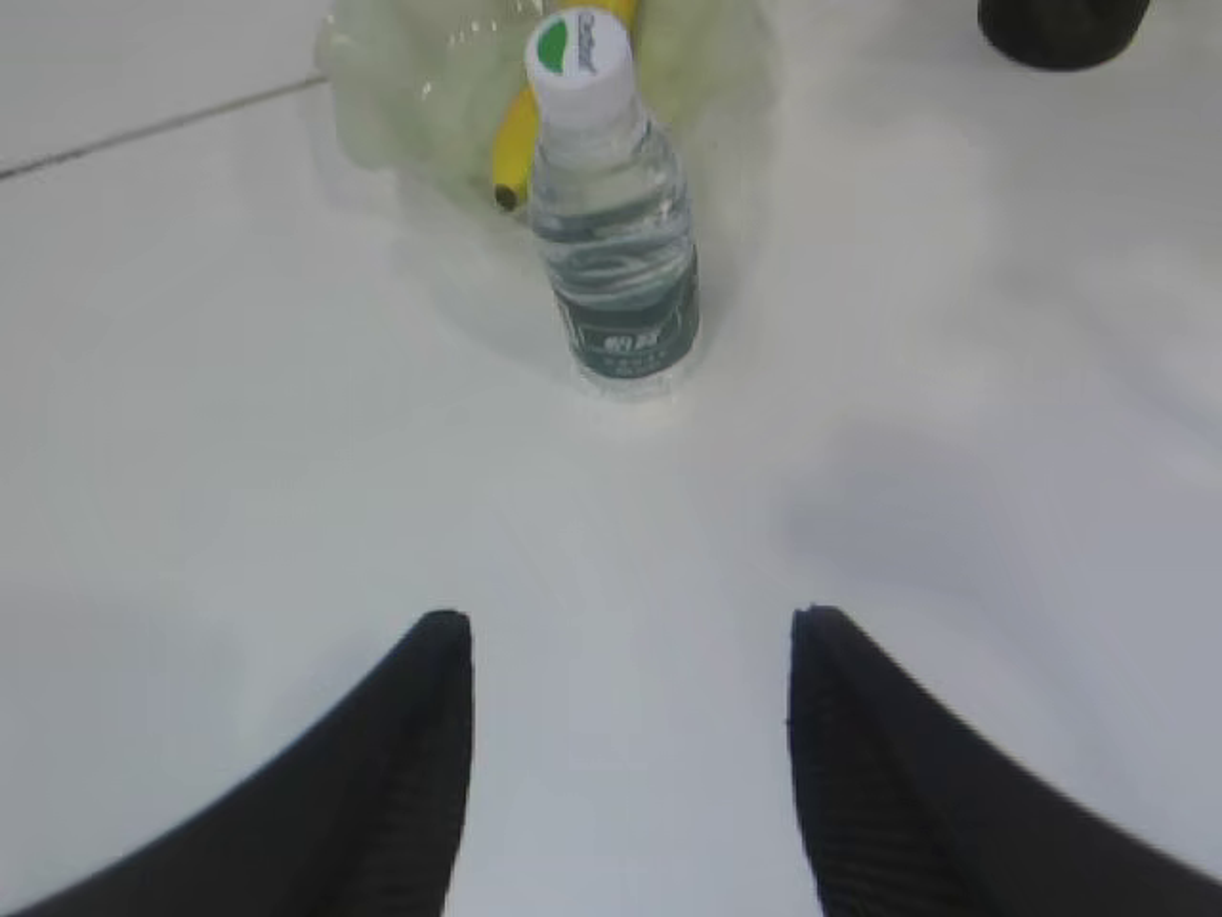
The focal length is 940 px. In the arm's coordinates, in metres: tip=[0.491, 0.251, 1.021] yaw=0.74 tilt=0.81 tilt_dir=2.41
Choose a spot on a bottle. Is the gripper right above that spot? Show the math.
Bottle: at (608, 211)
Spot straight below the gripper: (686, 806)
Error right in the image ≈ -0.019 m
Error up in the image ≈ 0.178 m
Image right, in the arm's axes = (cos(yaw), sin(yaw)) = (cos(0.74), sin(0.74)) = (0.738, 0.674)
Image up, in the arm's axes = (-sin(yaw), cos(yaw)) = (-0.674, 0.738)
Move = error right × image right + error up × image up = -0.019 × (0.738, 0.674) + 0.178 × (-0.674, 0.738) = (-0.134, 0.119) m
New position = tip + move = (0.491, 0.251) + (-0.134, 0.119) = (0.357, 0.370) m
Distance to move = √((-0.134)² + 0.119²) = 0.179 m
Lined up (within 0.02 m)? 0.179 ≥ 0.02, so no
